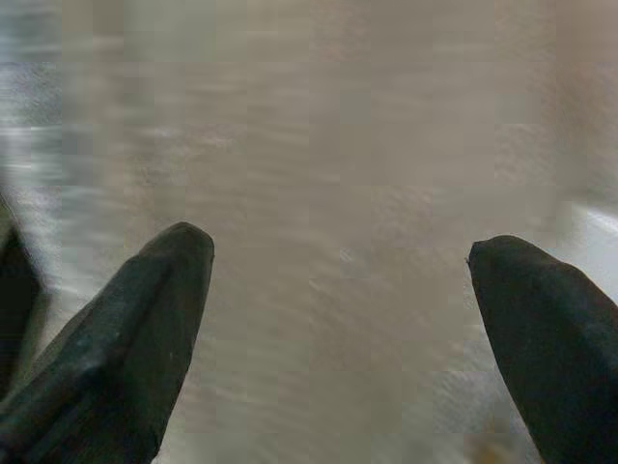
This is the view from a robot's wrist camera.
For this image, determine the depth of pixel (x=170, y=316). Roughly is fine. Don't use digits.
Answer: Seven centimetres.
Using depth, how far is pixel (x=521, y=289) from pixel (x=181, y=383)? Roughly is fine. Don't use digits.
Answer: Seven centimetres.
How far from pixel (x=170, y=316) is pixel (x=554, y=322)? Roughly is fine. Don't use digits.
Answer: Seven centimetres.
